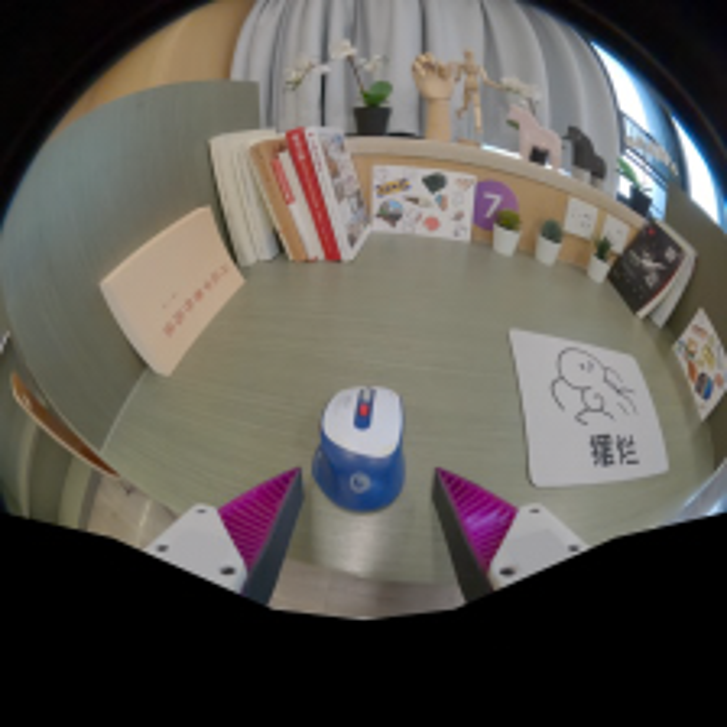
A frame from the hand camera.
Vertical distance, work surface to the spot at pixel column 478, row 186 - 4.9 in
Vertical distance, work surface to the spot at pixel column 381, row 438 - 1.6 in
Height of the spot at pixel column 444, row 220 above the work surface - 1.6 in
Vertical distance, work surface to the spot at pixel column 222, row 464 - 0.0 in
